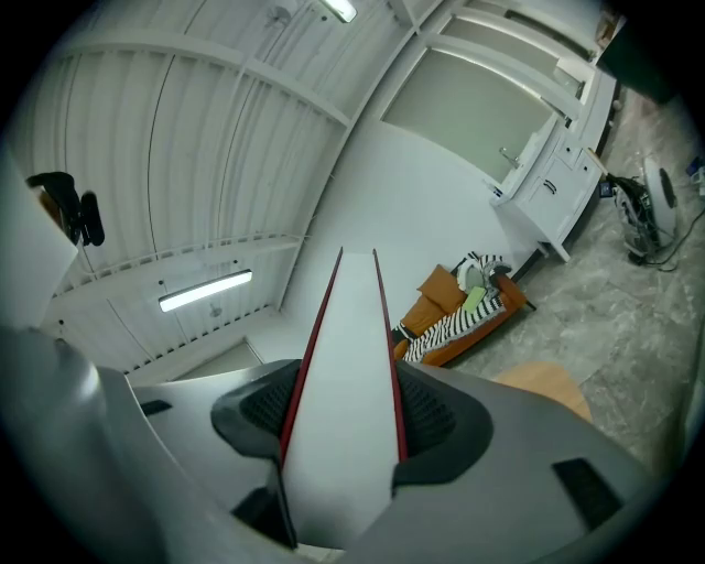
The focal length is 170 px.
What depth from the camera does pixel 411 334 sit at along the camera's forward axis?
7.127 ft

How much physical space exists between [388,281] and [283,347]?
2.616 meters

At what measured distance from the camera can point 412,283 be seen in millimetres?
2163

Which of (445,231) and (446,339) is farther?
(445,231)

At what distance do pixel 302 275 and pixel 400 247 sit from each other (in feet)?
6.576

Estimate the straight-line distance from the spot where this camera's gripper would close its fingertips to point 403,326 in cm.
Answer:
242.9

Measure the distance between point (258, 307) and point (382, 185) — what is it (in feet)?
11.787

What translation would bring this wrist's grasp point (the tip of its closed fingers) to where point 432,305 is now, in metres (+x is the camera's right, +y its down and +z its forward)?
(0.993, 0.277, 1.733)

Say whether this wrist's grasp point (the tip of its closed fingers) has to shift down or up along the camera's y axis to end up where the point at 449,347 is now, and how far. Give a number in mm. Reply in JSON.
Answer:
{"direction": "down", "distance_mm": 607}

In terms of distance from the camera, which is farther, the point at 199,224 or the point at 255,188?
the point at 255,188

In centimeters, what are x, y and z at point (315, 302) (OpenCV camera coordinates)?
(-66.8, 48.8, 325.0)

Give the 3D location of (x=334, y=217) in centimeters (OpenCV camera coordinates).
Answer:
(-23.6, -95.8, 254.7)

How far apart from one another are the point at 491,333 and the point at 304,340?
346.2 cm

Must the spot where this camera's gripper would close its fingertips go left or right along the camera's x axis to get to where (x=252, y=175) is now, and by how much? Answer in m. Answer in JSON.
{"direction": "left", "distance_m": 1.117}

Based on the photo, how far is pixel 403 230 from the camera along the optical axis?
205.7cm

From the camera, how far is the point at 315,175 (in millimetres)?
2251

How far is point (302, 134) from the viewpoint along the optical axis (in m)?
1.653

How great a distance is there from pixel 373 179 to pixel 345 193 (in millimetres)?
487

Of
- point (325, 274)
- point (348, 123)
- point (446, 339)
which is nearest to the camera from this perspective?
point (446, 339)

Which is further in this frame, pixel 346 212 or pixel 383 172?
pixel 346 212

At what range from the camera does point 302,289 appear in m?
3.354

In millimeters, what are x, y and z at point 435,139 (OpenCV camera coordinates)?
(1037, -1663, 1518)

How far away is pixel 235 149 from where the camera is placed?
1.227 m

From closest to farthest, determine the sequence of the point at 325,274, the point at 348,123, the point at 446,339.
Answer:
1. the point at 446,339
2. the point at 348,123
3. the point at 325,274

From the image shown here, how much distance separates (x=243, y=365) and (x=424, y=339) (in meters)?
3.368

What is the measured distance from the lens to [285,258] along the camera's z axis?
3.173m

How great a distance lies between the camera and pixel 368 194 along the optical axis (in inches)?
85.03
